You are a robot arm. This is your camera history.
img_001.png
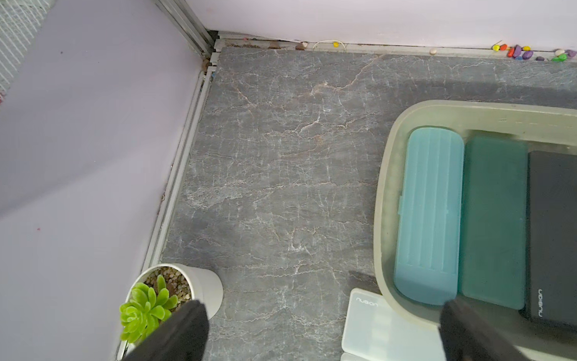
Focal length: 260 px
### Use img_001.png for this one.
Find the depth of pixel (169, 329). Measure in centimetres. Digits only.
8.3

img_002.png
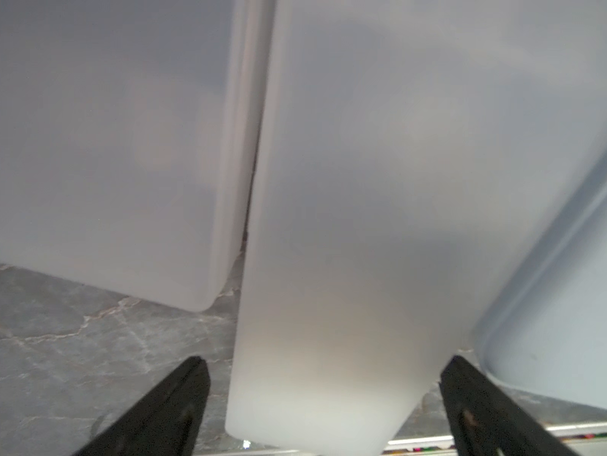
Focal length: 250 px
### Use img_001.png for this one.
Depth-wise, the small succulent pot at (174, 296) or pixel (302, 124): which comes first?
small succulent pot at (174, 296)

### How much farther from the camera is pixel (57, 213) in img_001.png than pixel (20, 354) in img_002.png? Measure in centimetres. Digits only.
21.5

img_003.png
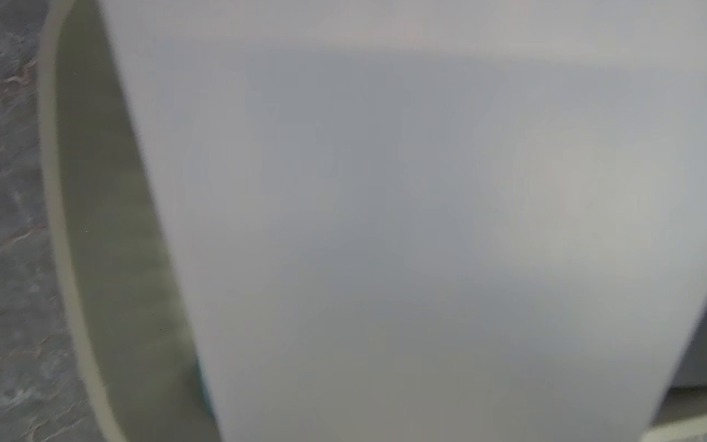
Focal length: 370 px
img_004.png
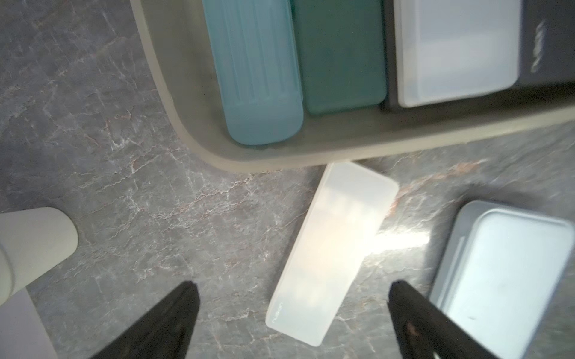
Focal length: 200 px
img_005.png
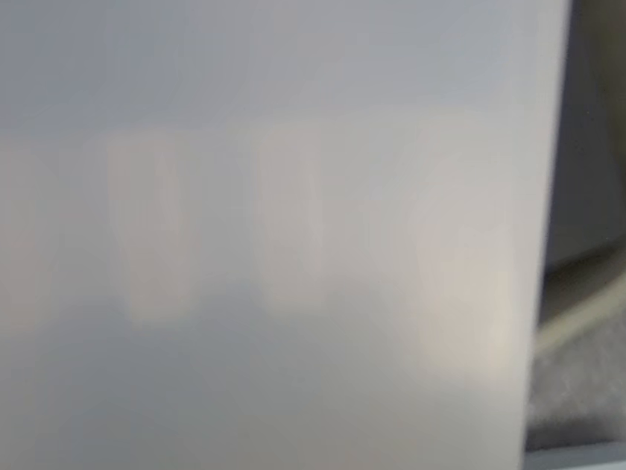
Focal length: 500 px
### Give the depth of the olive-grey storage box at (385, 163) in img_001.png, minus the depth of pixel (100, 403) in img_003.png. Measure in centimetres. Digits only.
12.1

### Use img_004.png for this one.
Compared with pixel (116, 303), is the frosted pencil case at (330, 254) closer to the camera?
yes

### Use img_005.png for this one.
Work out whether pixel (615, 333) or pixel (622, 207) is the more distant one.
pixel (615, 333)

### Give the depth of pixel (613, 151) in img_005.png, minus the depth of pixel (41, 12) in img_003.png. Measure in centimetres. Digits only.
-5.0

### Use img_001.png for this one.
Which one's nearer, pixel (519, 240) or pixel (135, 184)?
pixel (519, 240)

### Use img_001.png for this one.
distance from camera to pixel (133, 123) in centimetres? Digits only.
43.9

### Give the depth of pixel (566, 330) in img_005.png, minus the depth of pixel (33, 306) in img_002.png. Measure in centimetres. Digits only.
8.2

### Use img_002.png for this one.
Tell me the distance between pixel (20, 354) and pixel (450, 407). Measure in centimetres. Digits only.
21.1

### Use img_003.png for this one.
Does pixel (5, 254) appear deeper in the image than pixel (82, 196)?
yes

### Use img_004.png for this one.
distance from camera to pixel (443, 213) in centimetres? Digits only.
21.4

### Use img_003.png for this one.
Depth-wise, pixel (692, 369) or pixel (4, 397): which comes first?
pixel (692, 369)

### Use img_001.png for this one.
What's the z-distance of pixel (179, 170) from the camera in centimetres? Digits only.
48.4

